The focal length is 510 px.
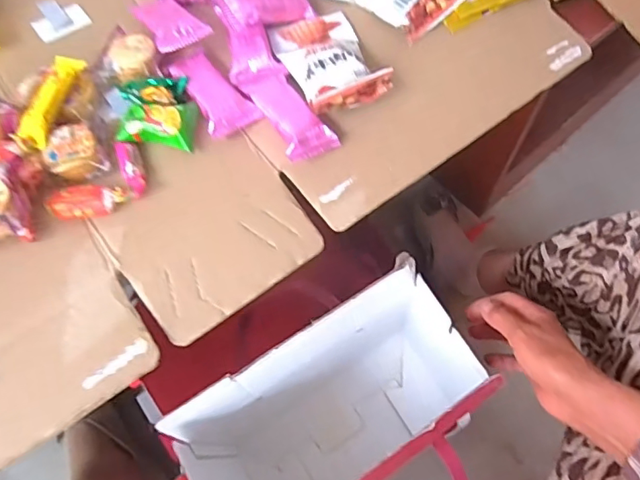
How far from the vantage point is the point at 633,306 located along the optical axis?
45.7 centimetres

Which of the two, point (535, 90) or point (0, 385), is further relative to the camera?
point (535, 90)

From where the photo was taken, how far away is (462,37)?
47.2 cm

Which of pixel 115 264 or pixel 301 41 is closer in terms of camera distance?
pixel 115 264

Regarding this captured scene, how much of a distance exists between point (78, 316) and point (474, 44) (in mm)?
408

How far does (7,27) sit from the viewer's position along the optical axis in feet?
1.610

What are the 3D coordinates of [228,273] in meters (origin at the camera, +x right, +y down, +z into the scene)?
(-0.069, 0.025, 0.403)

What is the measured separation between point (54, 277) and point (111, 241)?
0.045 metres

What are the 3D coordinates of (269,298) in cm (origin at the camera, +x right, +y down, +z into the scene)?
(-5.5, 6.5, 58.3)

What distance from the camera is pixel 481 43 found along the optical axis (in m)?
0.471

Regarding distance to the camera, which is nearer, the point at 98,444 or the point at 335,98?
the point at 335,98

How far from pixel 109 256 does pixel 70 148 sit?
9.2 cm

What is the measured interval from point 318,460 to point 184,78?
1.551 ft

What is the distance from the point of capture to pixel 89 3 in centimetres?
50.9

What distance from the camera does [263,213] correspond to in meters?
0.414

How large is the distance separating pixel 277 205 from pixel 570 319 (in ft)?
1.244

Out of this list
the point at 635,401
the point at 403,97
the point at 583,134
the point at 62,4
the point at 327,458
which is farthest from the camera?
the point at 583,134

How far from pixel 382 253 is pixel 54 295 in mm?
475

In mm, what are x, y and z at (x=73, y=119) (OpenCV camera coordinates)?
(-198, -99, 431)

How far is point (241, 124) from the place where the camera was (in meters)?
0.432

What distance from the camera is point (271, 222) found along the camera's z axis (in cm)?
41.4

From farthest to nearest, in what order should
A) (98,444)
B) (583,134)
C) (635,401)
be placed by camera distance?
(583,134)
(98,444)
(635,401)

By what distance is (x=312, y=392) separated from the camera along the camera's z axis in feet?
2.202
